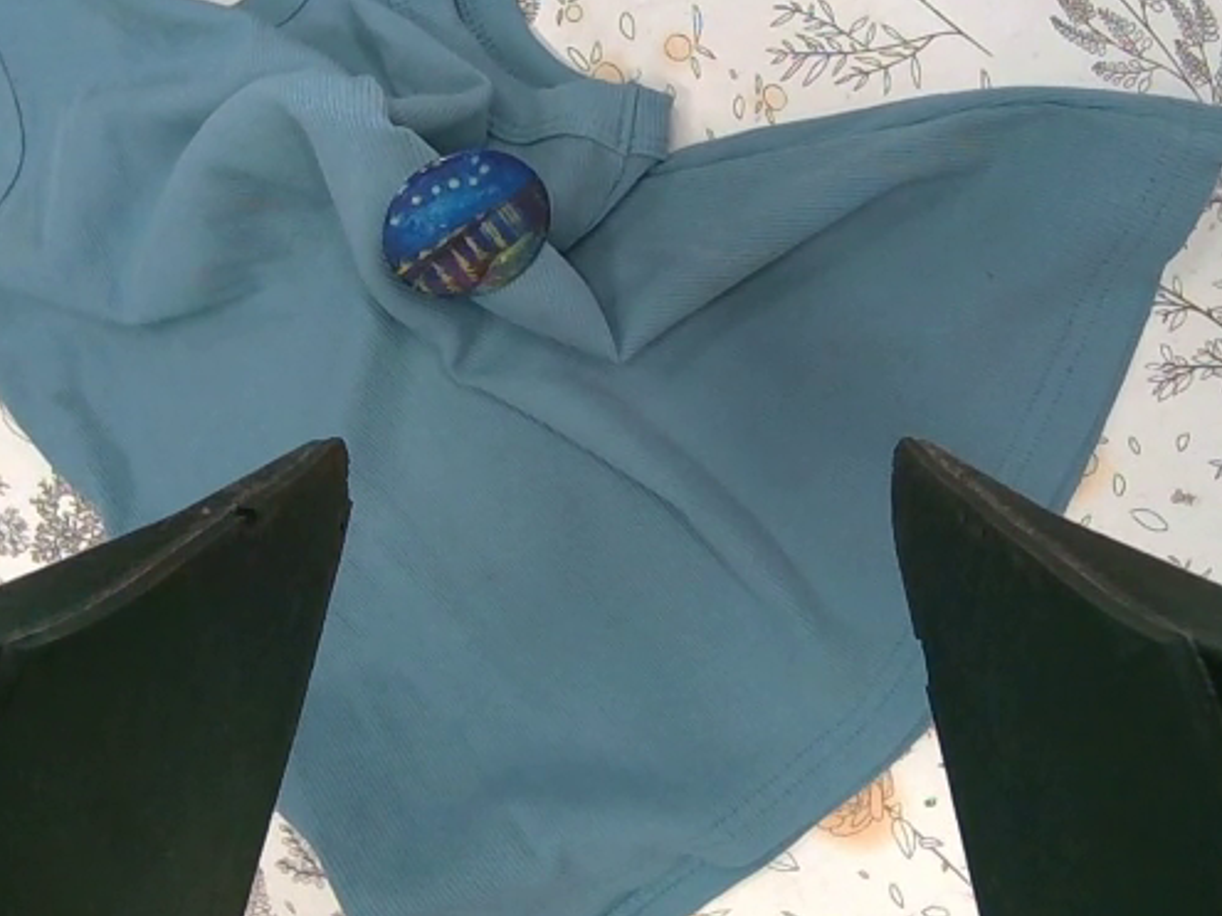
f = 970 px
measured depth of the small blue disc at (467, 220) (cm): 24.3
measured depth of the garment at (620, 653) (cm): 30.4
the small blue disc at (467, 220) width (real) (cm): 4.2
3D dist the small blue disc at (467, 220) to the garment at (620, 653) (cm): 14.7
